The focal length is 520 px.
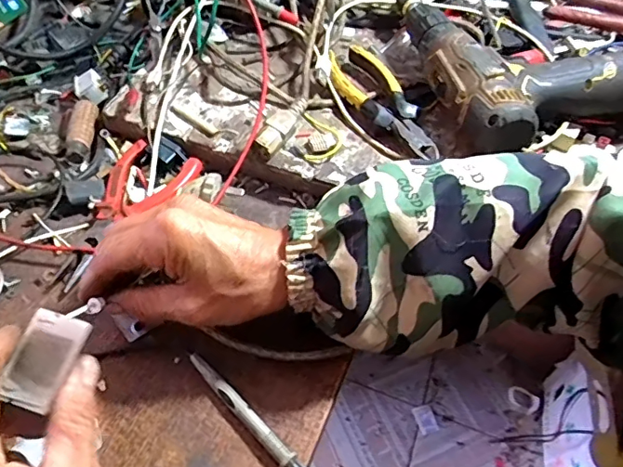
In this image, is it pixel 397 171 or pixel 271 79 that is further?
pixel 271 79

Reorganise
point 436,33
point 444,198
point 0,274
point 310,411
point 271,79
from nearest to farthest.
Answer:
1. point 444,198
2. point 310,411
3. point 0,274
4. point 436,33
5. point 271,79

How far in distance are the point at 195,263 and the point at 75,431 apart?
0.101 metres

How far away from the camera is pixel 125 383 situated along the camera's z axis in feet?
1.127

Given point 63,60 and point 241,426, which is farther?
point 63,60

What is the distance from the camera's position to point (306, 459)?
1.063 ft

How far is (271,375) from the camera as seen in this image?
13.82 inches

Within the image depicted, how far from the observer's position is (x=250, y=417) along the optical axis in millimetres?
328

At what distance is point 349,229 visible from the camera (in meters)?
0.300

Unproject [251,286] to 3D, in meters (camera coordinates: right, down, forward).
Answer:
(-0.035, 0.031, 0.306)

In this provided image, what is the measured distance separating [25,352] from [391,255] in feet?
0.663

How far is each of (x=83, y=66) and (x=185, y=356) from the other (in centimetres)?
34.0

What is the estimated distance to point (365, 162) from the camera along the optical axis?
17.00 inches

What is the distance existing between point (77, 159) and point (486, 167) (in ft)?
1.108

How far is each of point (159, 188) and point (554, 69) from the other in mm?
337

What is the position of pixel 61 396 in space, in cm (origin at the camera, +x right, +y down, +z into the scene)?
(-11.9, 7.8, 24.8)

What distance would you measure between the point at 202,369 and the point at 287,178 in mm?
168

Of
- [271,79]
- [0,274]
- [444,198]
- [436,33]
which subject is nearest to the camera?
[444,198]

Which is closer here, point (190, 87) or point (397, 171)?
point (397, 171)

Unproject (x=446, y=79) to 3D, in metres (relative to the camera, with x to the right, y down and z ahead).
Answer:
(0.109, -0.125, 0.419)

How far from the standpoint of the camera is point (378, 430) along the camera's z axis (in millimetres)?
1119

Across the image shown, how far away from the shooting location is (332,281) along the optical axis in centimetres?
30.1

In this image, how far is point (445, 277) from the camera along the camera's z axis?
0.310 metres
